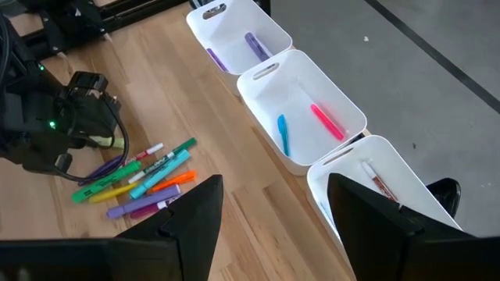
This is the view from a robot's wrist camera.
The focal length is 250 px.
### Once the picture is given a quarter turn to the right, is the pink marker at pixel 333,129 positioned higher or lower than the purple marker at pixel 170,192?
lower

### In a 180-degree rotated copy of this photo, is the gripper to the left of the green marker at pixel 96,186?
yes

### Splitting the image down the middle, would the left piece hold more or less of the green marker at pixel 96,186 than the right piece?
more

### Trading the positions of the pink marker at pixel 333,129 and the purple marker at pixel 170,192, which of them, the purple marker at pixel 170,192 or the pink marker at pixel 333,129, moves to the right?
the purple marker

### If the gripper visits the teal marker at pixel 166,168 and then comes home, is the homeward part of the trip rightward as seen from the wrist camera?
yes

